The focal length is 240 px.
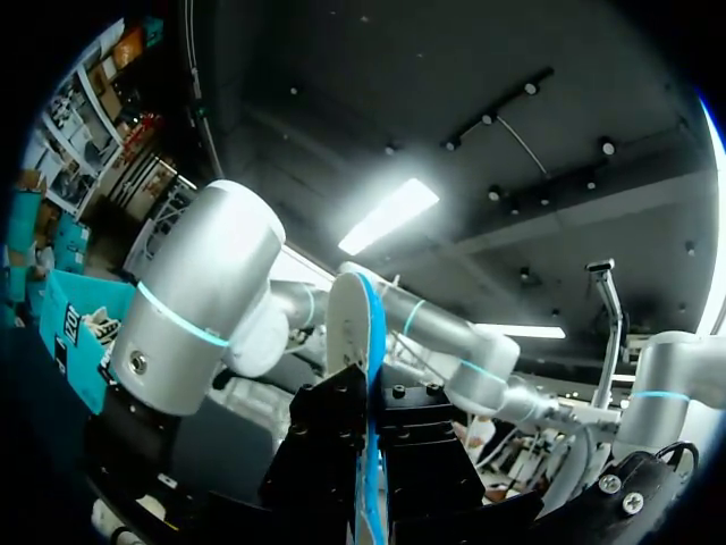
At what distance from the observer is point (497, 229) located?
6.809 feet

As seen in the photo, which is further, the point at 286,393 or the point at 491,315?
the point at 491,315

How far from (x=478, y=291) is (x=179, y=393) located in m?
3.663

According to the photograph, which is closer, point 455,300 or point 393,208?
point 393,208

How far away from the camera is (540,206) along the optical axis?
1.592 meters

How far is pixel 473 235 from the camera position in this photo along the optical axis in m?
2.394

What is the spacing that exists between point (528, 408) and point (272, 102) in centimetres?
310.0

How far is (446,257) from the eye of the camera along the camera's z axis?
298.6cm

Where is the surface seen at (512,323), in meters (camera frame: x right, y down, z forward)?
(2.454, 0.757, 3.555)

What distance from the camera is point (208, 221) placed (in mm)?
142

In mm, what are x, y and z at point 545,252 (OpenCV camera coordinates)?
(1895, -284, 2072)

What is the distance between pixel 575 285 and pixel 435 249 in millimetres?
1939

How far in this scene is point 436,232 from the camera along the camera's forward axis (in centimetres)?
280.2

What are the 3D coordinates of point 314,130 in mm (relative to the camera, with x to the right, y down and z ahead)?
(-588, -1605, 2180)

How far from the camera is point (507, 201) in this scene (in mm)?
1888

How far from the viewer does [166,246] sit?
0.436ft

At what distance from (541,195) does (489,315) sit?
103.83 inches

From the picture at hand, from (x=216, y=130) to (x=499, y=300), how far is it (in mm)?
4813

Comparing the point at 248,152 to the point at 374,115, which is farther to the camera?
the point at 248,152

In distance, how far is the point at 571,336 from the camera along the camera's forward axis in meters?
2.983

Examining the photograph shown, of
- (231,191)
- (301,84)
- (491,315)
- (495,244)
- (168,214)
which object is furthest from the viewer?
(491,315)

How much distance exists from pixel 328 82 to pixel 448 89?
1055 millimetres

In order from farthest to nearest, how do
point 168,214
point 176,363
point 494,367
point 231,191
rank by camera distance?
point 168,214, point 494,367, point 231,191, point 176,363
